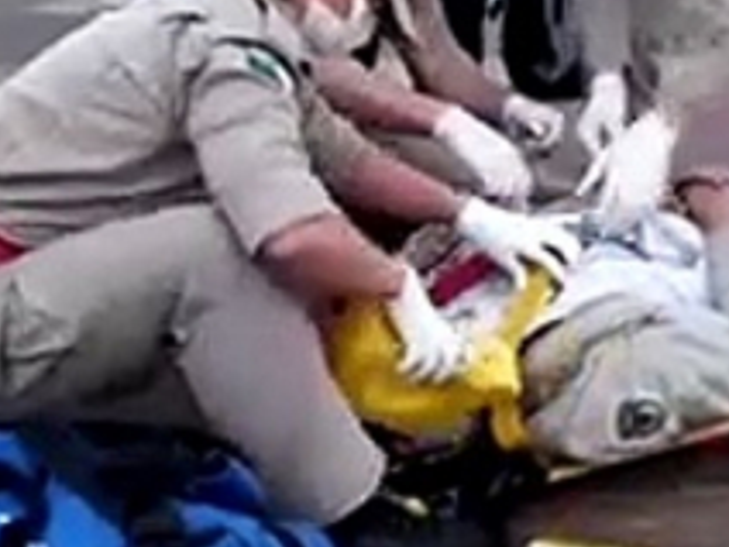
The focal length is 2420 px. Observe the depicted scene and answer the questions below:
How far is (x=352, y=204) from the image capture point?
3855 mm

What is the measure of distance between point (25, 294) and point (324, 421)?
46 centimetres

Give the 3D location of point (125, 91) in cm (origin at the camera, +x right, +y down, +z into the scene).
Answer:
(-33, -26, 344)

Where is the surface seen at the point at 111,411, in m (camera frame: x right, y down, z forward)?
(-0.37, 0.20, 3.60)

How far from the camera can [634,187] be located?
4072mm

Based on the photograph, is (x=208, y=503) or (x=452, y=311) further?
(x=452, y=311)

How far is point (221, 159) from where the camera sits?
3.33 metres

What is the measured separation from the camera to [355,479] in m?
3.51

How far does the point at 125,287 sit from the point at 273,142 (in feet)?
1.02

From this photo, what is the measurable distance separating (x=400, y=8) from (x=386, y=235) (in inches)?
14.7

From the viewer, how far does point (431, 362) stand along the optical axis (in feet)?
11.9

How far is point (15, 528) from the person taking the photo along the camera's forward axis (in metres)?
2.93

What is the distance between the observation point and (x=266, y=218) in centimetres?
331

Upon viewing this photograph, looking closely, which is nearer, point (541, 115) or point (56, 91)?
point (56, 91)

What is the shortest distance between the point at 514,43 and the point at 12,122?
1663 mm

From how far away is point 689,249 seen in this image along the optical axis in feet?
13.1

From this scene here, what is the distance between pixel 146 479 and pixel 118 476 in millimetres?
37

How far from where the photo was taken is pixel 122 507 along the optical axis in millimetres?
3045

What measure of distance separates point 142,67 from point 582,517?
3.38 ft

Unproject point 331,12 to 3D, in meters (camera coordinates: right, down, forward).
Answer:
(-0.05, -0.38, 3.58)
